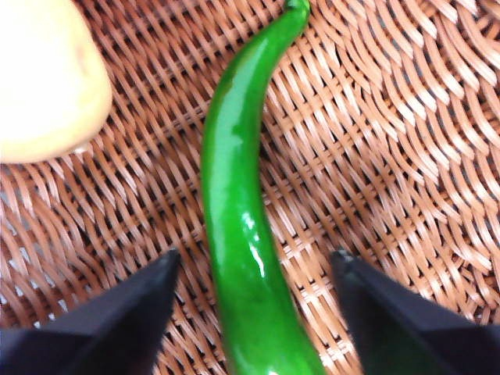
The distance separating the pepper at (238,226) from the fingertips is 0.020 metres.
